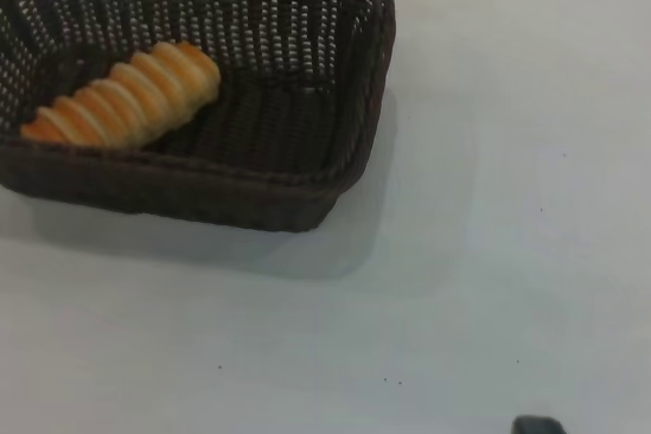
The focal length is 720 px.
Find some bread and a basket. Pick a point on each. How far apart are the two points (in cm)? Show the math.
Bread: at (125, 94), depth ≈ 51.2 cm
Basket: at (297, 178), depth ≈ 42.7 cm
Offset in the image plane ≈ 14.8 cm
Depth offset = 51.2 - 42.7 = 8.5 cm
Total distance = √(offset in the image plane² + depth offset²) = √(14.8² + 8.5²) = 17.1 cm
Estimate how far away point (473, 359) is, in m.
0.468
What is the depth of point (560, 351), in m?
0.472
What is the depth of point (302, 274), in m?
0.499
